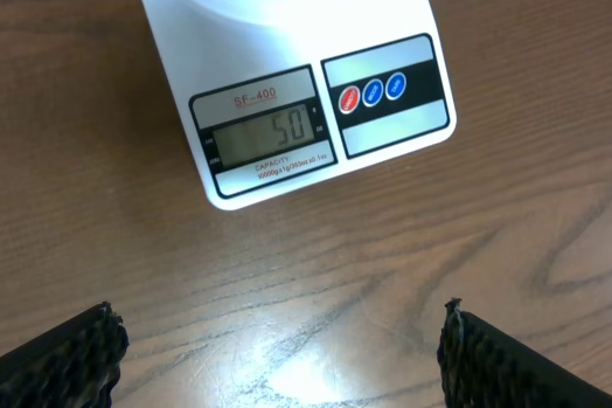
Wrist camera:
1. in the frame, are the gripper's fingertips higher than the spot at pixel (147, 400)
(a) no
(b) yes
b
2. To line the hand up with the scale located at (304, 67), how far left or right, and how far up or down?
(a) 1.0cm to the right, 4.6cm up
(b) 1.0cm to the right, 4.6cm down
a
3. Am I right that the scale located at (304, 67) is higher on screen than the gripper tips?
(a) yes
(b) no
a
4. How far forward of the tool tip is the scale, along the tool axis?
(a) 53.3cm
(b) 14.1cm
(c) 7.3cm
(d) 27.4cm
b
